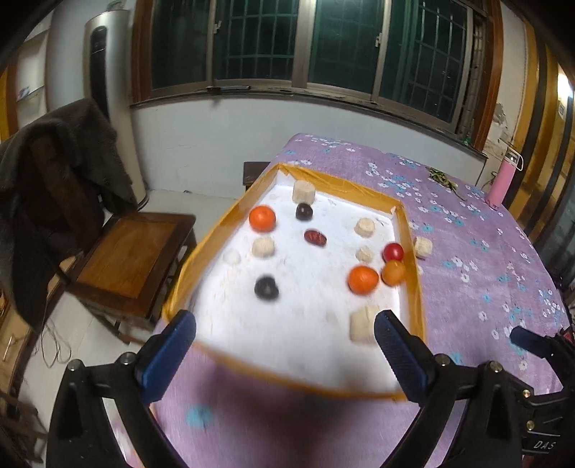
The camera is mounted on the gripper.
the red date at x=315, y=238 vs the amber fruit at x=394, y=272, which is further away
The red date

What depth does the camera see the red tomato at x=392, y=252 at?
About 26.4 cm

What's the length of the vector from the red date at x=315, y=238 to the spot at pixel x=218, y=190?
About 155.7 cm

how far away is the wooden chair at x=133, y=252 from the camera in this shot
About 59.7 cm

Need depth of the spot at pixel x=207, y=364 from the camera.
About 16.6 cm

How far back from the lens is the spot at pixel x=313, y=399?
About 15.4 cm

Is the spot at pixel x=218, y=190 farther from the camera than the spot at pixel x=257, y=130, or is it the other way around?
The spot at pixel x=218, y=190

